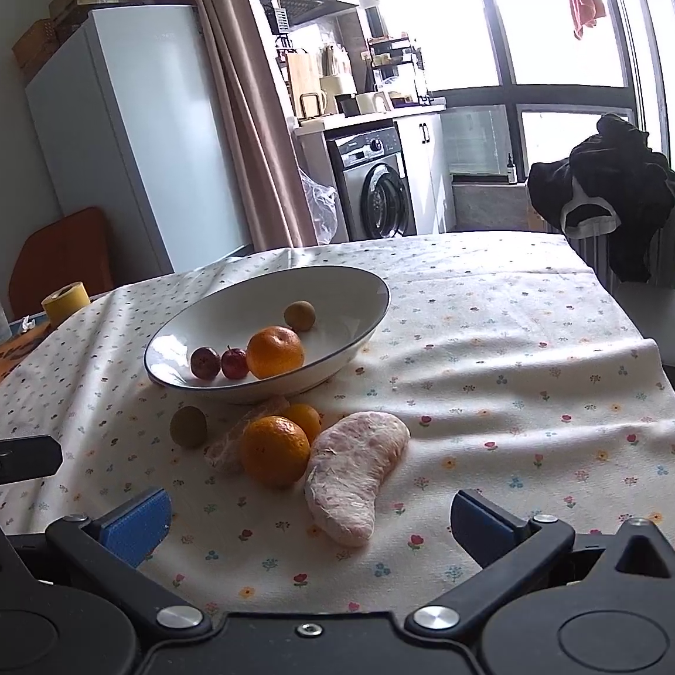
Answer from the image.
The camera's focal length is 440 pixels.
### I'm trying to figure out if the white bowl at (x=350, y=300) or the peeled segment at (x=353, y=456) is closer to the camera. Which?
peeled segment

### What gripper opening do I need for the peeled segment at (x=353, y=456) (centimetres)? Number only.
4.0

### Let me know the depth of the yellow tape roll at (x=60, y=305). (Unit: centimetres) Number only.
62.7

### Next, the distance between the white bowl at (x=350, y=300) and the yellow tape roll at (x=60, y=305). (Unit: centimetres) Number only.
50.9

